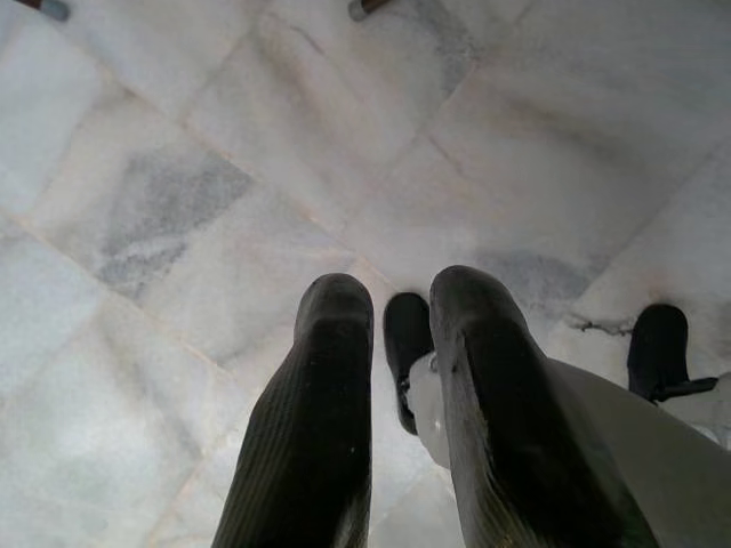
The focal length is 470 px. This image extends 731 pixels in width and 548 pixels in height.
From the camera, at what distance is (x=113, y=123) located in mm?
663

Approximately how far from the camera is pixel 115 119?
0.663 m

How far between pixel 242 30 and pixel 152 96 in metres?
0.160

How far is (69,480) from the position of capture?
681mm

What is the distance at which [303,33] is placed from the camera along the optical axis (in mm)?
653

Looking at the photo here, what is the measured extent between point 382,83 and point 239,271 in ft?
1.095

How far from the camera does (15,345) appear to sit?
67.8 cm

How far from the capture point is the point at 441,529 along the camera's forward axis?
66.4 cm

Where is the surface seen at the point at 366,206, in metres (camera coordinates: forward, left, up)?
(0.656, 0.005, 0.094)

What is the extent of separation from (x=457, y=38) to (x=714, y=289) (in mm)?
502

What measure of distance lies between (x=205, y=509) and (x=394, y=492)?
27.9cm

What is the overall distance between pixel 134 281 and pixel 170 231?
9.1cm

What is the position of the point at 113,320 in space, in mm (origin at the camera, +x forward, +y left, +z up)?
(672, 373, -70)

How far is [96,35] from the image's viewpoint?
2.167 ft

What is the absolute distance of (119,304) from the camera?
2.201 feet

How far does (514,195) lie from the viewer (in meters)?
0.649

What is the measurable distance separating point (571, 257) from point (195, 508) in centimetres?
65.2

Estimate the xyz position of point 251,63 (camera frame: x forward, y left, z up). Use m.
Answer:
(0.656, 0.167, 0.298)
